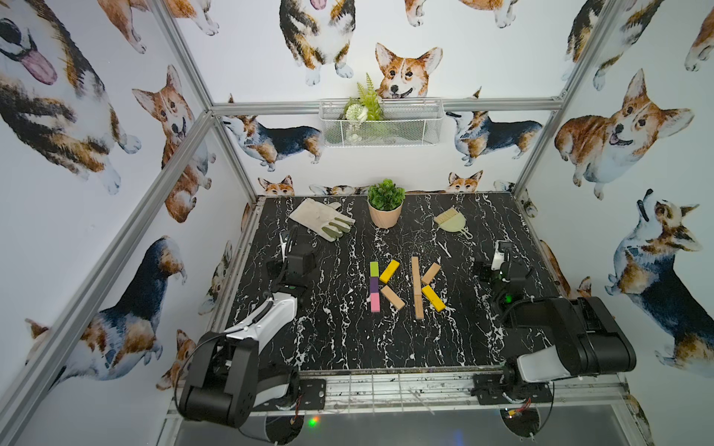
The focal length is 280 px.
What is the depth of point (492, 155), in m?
1.137
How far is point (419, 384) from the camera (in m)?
0.772
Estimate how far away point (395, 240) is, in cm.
108.4
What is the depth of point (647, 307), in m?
0.695
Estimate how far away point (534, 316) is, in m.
0.599
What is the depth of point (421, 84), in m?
0.914
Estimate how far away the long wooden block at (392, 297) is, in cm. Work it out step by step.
Edges: (382, 287), (403, 307)
Actual size ~ 9.5 cm
Size in the image = sqrt((403 - 382)**2 + (307 - 287)**2) = 29 px
Depth = focal length * actual size / size in the image = 280 * 9.5 / 29 = 91.7 cm
